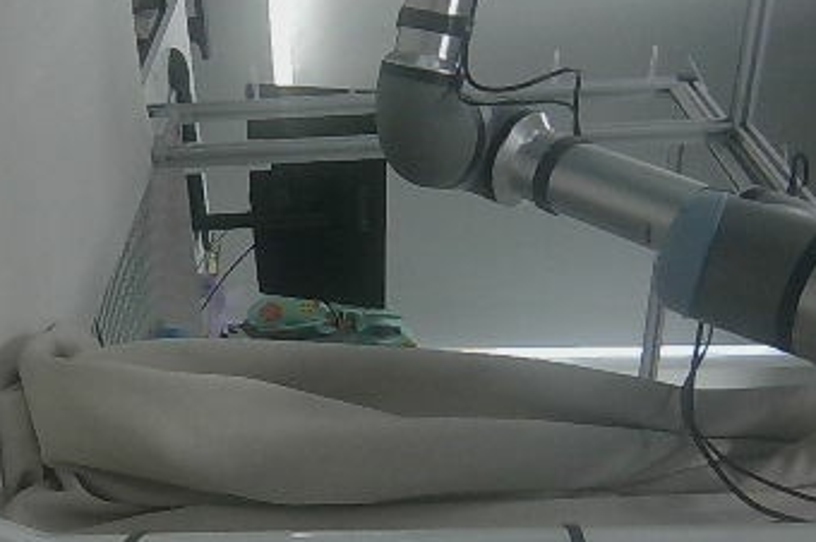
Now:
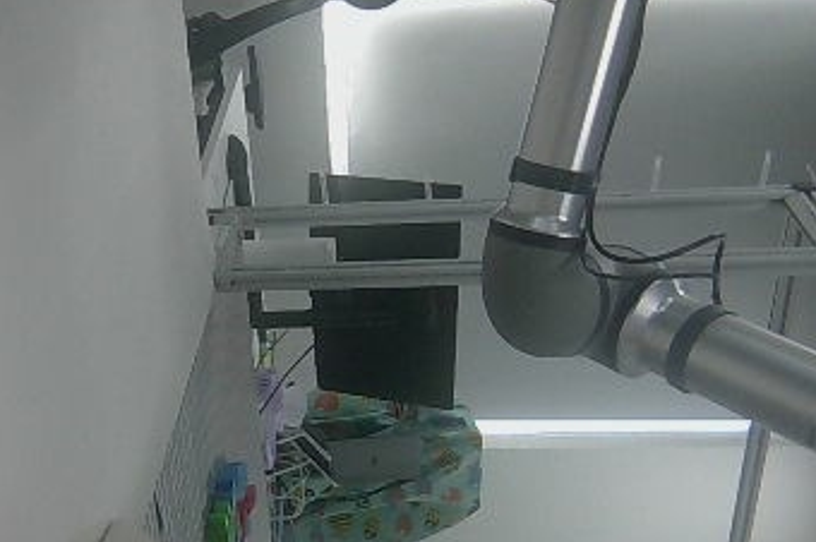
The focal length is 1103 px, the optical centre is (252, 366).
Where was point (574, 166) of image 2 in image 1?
[450, 11]
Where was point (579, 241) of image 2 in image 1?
[456, 77]
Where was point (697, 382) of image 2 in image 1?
[558, 202]
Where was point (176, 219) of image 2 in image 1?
[113, 86]
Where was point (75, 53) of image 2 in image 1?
out of view
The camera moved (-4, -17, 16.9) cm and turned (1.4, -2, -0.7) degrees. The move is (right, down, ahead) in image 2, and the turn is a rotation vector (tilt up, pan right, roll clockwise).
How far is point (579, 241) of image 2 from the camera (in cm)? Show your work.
In image 1: (456, 77)
Lens distortion: small
With the camera's turn undone = (456, 77) rotated by (-1.4, 2, 0.7) degrees = (498, 106)
Disparity in y = 106 - 241 = -135 px
Pixels from centre = 106 - 366 = -260 px
Depth = (focal length * move down - pixels from centre * move ahead) / disparity = (1103 * (-17) - (-260) * 16.9) / (-135) = (-18751 - (-4394)) / (-135) = -14357 / (-135) = 106.3 cm
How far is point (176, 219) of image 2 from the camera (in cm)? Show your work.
In image 1: (113, 86)
Lens distortion: small
With the camera's turn undone = (113, 86) rotated by (-1.4, 2, 0.7) degrees = (156, 114)
Disparity in y = 114 - 219 = -105 px
Pixels from centre = 114 - 366 = -252 px
Depth = (focal length * move down - pixels from centre * move ahead) / disparity = (1103 * (-17) - (-252) * 16.9) / (-105) = (-18751 - (-4258.8)) / (-105) = -14492.2 / (-105) = 138.0 cm
